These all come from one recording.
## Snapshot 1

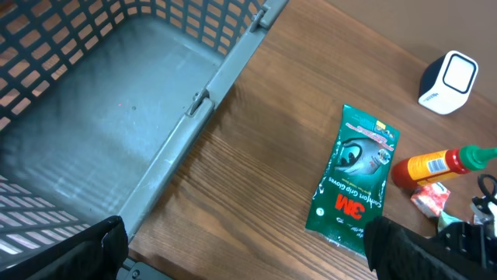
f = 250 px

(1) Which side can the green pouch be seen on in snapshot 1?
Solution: right
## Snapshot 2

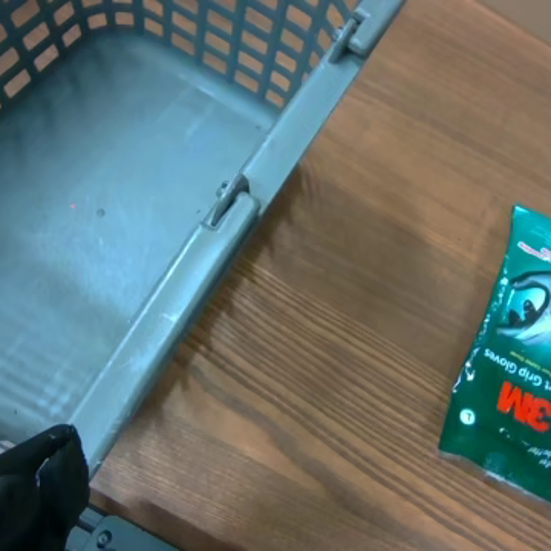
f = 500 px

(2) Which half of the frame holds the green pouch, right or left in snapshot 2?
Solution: right
